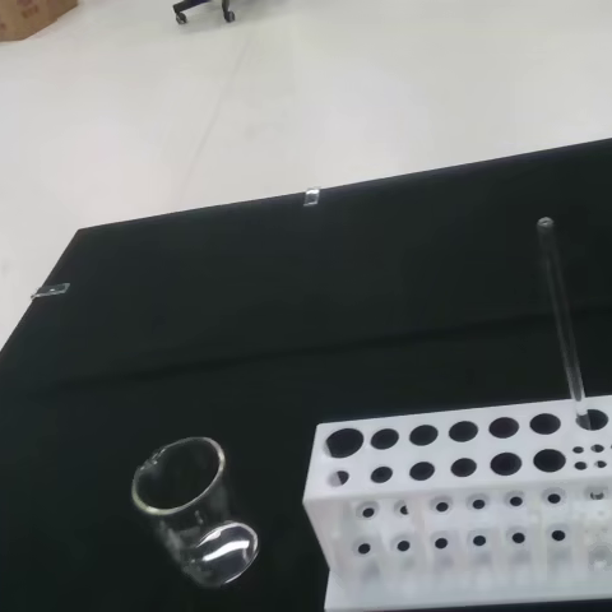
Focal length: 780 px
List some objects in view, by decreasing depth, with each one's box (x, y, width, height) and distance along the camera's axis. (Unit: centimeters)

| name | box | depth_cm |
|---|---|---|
| clear glass beaker | [131, 437, 128, 151] | 59.4 |
| glass stirring rod | [537, 217, 55, 213] | 45.1 |

